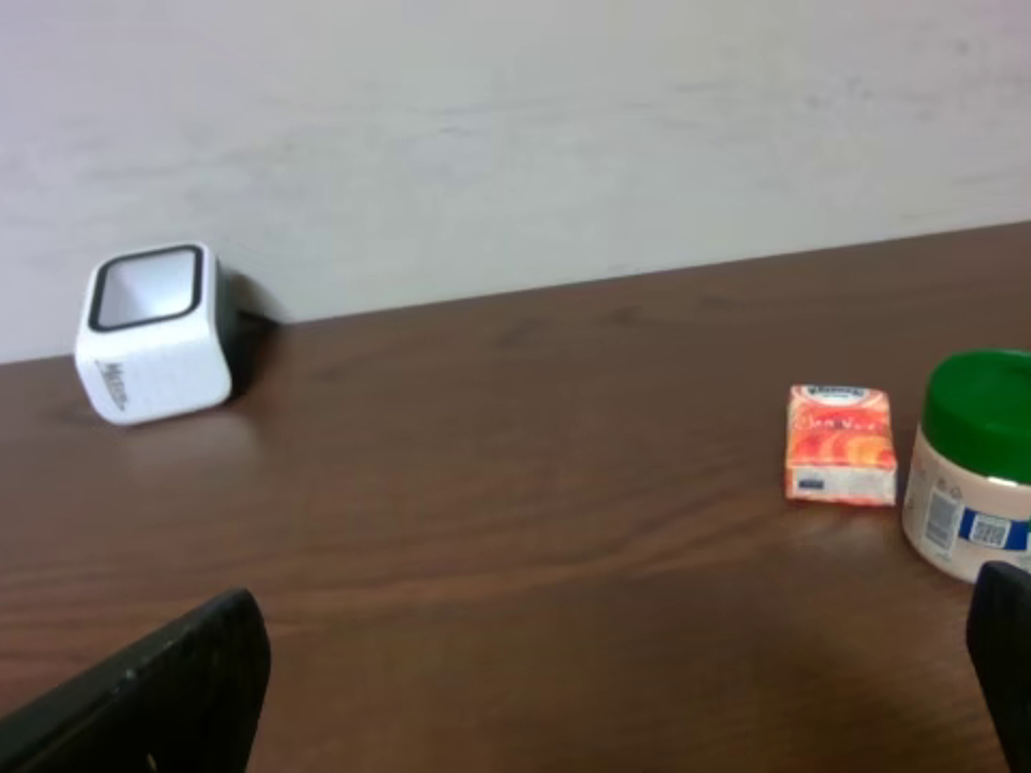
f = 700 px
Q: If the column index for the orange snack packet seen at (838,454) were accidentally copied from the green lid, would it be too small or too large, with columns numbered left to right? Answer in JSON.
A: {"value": "too large"}
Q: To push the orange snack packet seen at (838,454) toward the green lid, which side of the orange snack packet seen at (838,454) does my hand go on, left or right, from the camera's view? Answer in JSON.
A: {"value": "left"}
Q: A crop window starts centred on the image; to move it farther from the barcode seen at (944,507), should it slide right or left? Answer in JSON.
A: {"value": "left"}
